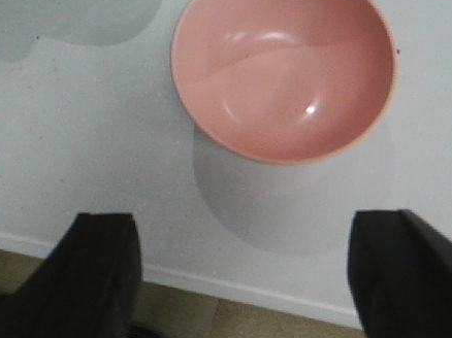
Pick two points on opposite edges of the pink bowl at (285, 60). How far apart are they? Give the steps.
Physical size ~ 13.9 cm
Edges: (187, 109), (379, 13)
Size in pixels = sqrt((379 - 187)**2 + (109 - 13)**2) = 215 px
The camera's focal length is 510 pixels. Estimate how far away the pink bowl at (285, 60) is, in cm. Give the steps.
Depth = focal length * physical size / size in pixels = 510 * 13.9 / 215 = 33.0 cm
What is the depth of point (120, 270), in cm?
9.2
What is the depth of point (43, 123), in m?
0.346
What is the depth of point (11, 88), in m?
0.352
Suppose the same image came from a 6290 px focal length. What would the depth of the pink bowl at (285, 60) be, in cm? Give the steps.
Depth = focal length * physical size / size in pixels = 6290 * 13.9 / 215 = 406.7 cm
